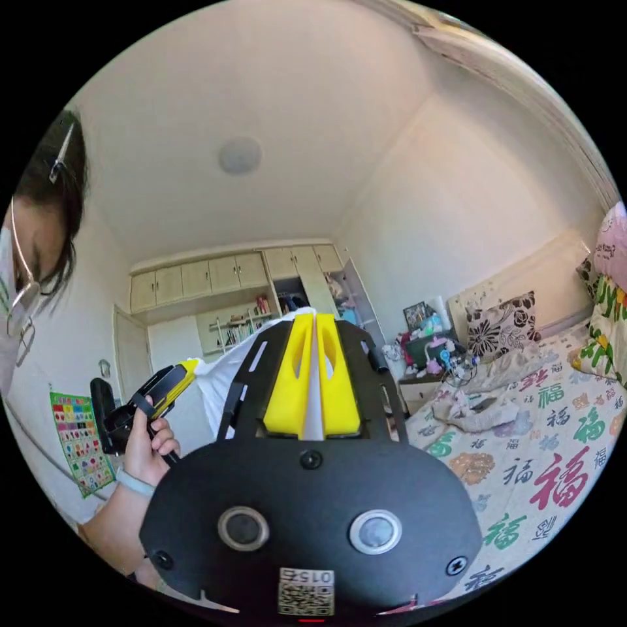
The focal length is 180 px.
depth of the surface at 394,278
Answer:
That's 2.47 m.
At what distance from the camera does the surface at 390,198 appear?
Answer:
Approximately 2.13 m.
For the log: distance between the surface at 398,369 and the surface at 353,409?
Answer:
Looks like 2.42 m.
